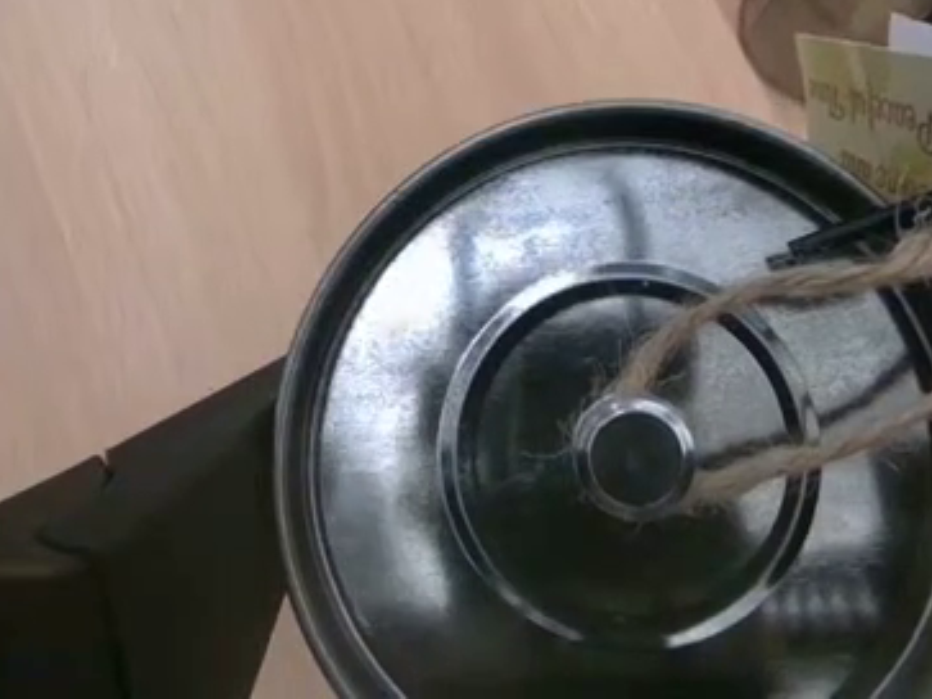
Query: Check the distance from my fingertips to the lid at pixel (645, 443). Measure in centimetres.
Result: 2.5 centimetres
